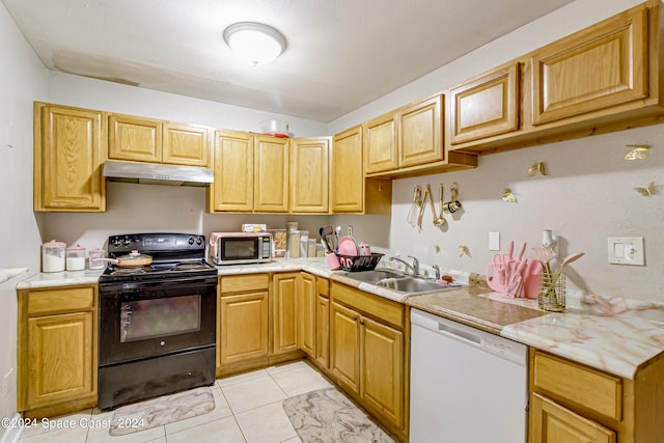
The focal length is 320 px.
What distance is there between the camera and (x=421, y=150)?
2.17m

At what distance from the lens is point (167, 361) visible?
7.79ft

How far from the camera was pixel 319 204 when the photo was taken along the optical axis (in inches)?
125

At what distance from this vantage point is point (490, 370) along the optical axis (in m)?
1.34

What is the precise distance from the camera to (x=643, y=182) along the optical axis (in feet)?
4.68

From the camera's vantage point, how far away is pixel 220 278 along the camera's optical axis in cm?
259

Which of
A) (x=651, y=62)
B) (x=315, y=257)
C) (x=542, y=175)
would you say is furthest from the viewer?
(x=315, y=257)

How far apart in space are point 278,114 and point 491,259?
258cm

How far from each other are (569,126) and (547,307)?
2.79ft

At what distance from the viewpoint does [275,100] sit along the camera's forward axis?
3102 mm

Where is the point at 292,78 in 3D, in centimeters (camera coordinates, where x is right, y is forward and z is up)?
(-32, 262, 116)

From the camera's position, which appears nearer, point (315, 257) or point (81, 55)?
point (81, 55)

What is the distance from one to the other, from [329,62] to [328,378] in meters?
2.46

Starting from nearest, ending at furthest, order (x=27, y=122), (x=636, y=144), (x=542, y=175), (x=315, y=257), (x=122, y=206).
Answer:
(x=636, y=144) → (x=542, y=175) → (x=27, y=122) → (x=122, y=206) → (x=315, y=257)

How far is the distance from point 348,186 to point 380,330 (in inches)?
53.6

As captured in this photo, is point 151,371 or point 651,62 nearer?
point 651,62

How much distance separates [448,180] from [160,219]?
2.46 m

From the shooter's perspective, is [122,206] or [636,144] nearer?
[636,144]

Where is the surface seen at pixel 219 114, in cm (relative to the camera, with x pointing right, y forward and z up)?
(-111, 319, 105)

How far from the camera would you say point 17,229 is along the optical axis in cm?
195

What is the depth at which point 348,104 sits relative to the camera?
3.23 metres

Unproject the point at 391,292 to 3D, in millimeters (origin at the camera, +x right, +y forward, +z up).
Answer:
(347, 1887, -411)

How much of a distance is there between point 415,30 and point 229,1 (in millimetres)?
1072
